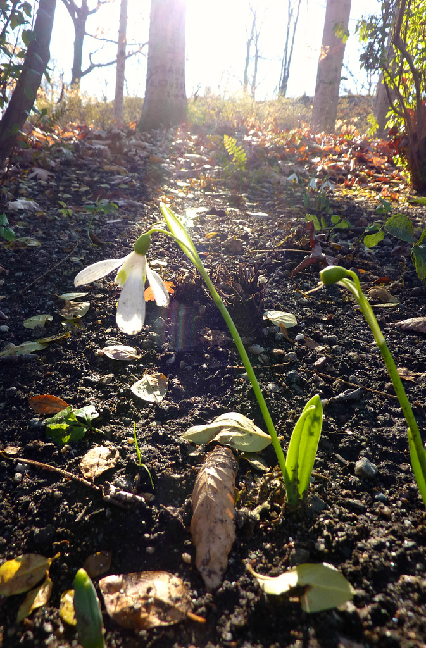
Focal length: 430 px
depth from camera for the snowdrop flower @ (130, 285)
6.1 inches
The green flower stem @ (244, 360): how long?
4.2 inches
Actual length of the white flower petal @ (132, 300), please.
1.1 inches
What's the minimum gripper opening that fits around the snowdrop flower @ (130, 285)?
1.2 inches
